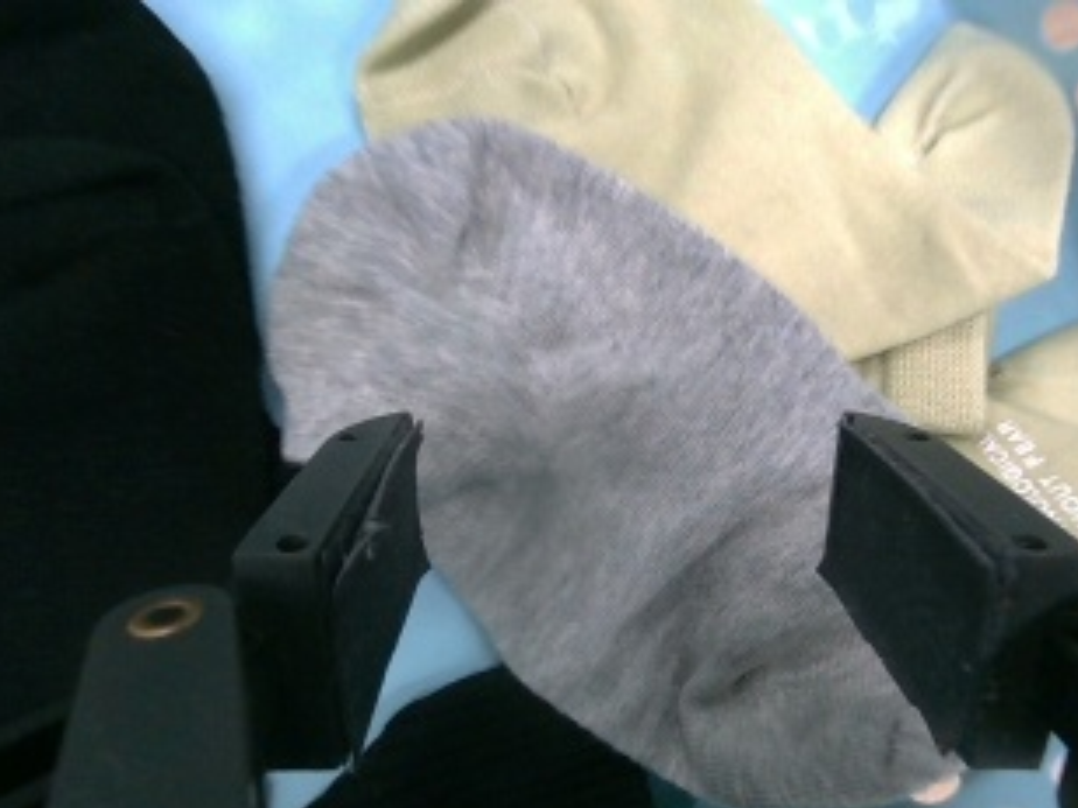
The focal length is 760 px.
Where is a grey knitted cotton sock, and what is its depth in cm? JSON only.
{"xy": [509, 306], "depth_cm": 12.9}
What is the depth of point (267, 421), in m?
0.127
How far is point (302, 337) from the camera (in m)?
0.125
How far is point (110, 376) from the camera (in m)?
0.118
